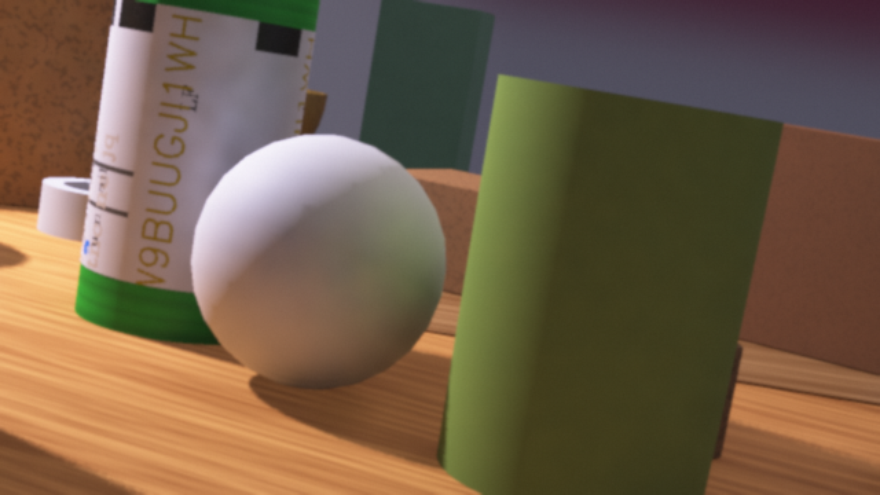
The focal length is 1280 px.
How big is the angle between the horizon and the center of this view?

8 degrees

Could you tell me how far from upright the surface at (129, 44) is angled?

0 degrees

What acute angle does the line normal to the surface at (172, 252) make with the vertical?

90 degrees

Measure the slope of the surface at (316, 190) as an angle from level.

50 degrees

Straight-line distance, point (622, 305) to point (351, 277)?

7.4 centimeters

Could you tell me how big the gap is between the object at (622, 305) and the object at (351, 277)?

1.6 centimeters

